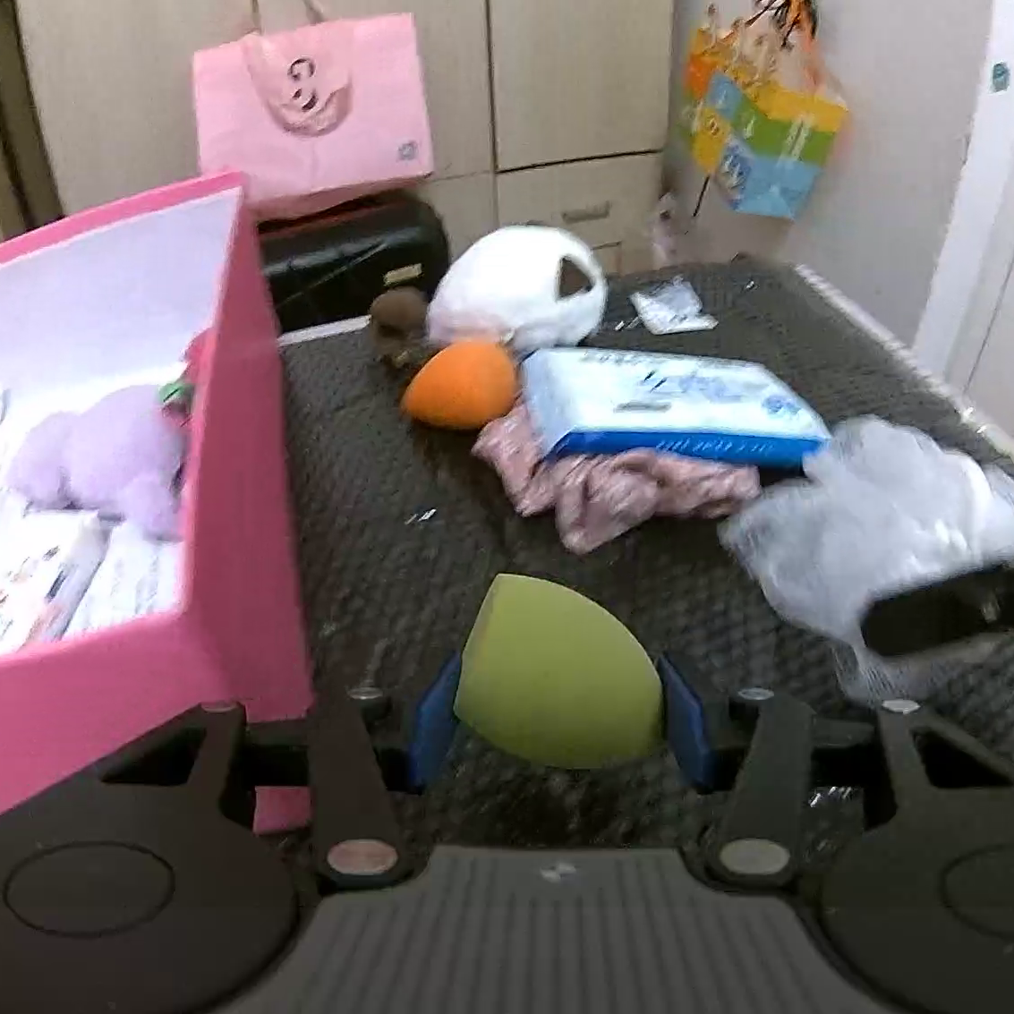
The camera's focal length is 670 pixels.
A gripper starting at the camera moves straight at a fixed speed. Which of the green egg-shaped sponge at (557, 676) or the orange sponge at (460, 385) takes less time to reach?
=> the green egg-shaped sponge
If you average the pixel positions of the blue-and-white wipes pack and the purple plush at (97, 470), is the result to the left or right of the blue-and-white wipes pack?
=> left
